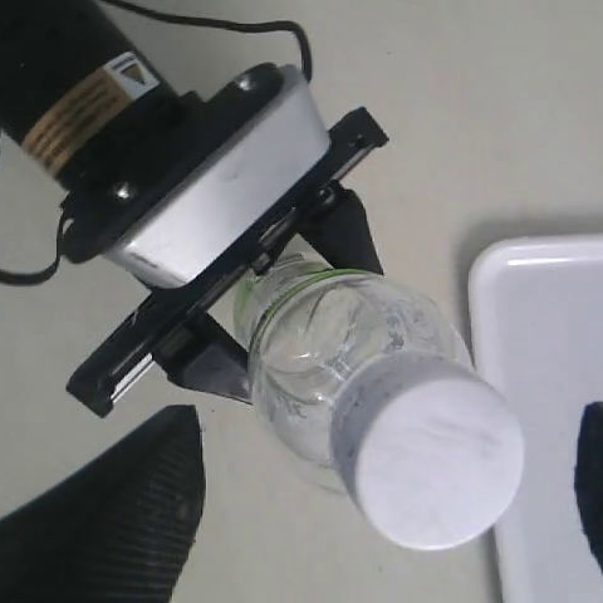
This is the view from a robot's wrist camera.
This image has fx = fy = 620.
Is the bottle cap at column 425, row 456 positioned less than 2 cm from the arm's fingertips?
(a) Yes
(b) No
a
